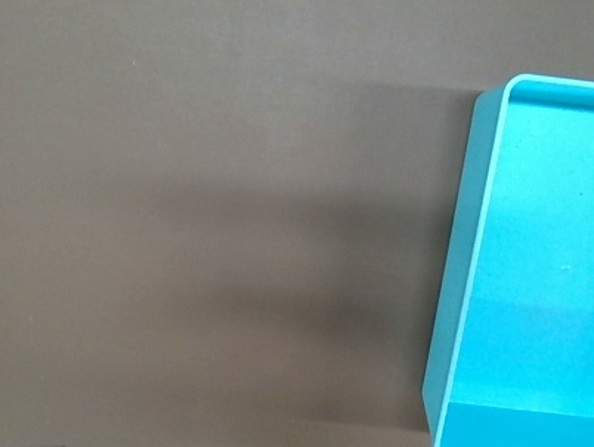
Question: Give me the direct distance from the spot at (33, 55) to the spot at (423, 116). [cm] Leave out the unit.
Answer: 35.2

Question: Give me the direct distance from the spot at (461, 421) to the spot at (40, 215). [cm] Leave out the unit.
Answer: 44.9

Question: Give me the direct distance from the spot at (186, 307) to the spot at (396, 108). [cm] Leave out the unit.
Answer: 27.1

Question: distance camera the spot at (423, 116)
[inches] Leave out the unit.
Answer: 20.4

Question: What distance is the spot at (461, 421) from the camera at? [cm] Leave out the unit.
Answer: 54.3

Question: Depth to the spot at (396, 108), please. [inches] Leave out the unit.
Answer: 20.3

